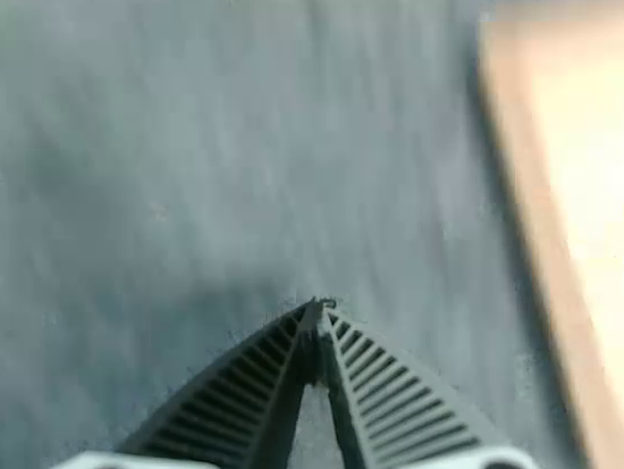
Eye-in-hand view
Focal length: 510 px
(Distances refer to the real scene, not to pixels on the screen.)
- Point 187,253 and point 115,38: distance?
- 3.7 in
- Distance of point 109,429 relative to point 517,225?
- 5.7 in
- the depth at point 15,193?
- 7.8 in
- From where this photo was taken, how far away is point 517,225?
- 6.4 in
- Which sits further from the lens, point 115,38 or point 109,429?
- point 115,38
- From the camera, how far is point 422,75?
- 7.2 in
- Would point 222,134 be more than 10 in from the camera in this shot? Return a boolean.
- false
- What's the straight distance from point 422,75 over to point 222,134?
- 3.0 in
